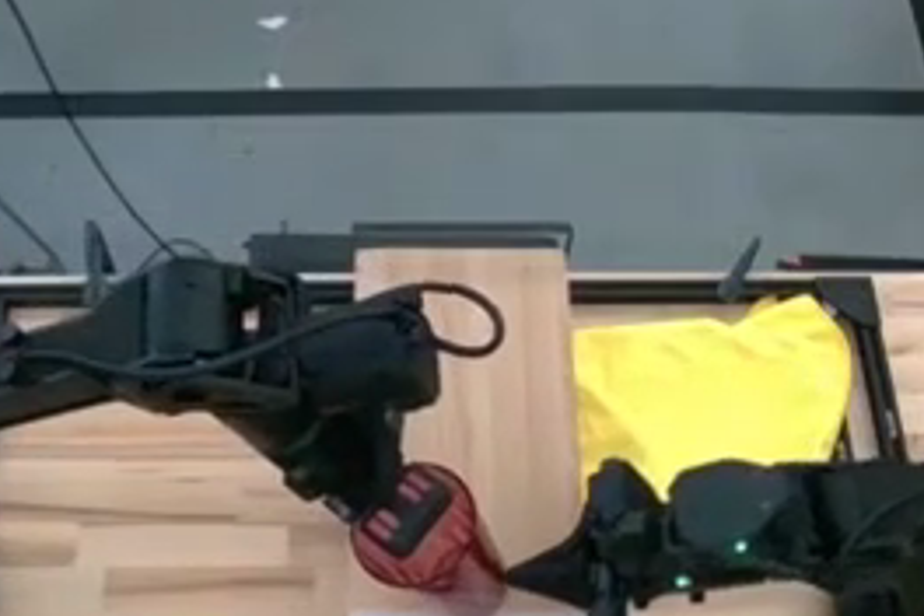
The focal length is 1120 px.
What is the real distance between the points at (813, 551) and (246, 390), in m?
0.41
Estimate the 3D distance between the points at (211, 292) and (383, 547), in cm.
18.9
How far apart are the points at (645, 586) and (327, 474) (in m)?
0.26
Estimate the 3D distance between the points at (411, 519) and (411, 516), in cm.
0.2
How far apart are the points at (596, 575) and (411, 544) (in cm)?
20.5
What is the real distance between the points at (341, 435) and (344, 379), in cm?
8.6
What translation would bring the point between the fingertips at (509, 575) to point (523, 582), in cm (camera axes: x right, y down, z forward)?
1.0, 0.5, -0.9
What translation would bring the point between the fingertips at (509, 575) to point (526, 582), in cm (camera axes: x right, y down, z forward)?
1.2, 0.4, -1.1
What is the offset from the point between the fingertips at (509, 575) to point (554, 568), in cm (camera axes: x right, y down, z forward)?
3.1, -0.9, -3.2
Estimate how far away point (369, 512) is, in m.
0.69
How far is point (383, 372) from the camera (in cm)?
59.9
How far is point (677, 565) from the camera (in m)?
0.80
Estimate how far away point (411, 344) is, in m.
0.61
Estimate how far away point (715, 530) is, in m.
0.71
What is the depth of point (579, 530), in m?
0.84
